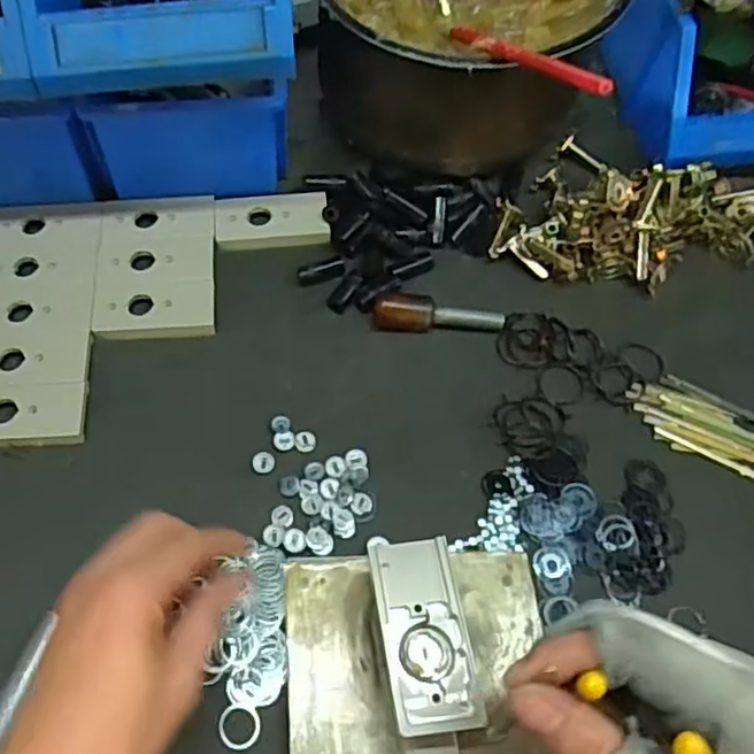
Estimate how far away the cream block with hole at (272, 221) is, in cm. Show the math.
Opposite edges: (215, 232), (327, 224)
True size ≈ 9.2 cm
Apparent size = √((327 − 215)² + (232 − 224)²) = 112 px
Focal length ≈ 700 px
Depth = focal length × true size / apparent size = 700 × 9.2 / 112 = 57.5 cm
